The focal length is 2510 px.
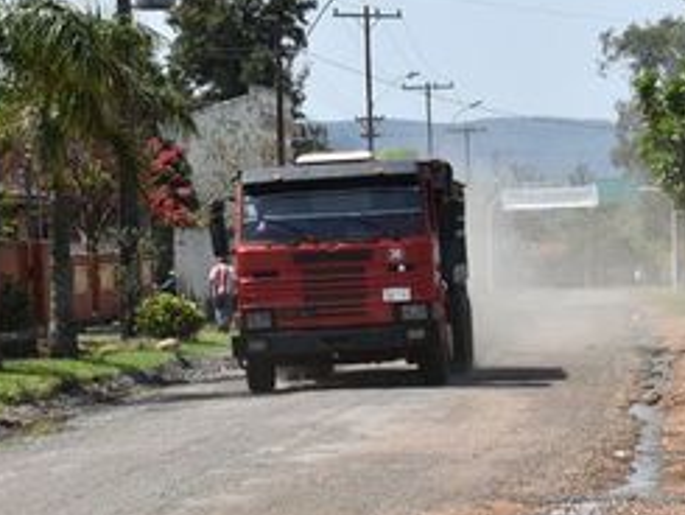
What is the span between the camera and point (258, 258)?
30.9m

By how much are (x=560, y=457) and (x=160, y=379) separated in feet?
54.0

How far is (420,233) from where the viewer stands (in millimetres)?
30998

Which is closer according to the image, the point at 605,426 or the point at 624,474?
the point at 624,474

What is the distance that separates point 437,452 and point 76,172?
24768 mm

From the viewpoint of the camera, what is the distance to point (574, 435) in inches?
915

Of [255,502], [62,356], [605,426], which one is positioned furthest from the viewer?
[62,356]

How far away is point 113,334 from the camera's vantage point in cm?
4746

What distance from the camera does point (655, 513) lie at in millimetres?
17300

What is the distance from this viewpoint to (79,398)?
105 feet

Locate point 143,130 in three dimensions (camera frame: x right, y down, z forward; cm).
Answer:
(-291, -187, 3685)

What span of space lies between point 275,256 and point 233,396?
1861 millimetres

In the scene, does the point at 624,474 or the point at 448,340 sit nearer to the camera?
the point at 624,474

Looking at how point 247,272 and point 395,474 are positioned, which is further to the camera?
point 247,272

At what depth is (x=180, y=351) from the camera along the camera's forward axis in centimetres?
4111

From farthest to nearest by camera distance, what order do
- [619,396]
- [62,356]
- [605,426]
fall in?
[62,356], [619,396], [605,426]

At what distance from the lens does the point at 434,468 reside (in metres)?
19.7

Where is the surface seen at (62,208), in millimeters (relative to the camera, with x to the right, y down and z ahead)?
(-4139, -725, 37192)

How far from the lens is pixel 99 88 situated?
3338 cm

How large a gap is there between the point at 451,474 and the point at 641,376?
1569cm

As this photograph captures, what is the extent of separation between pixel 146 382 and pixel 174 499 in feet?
60.7

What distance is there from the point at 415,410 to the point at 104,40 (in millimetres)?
9297

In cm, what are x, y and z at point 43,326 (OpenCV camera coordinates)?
(-570, 130, 4790)
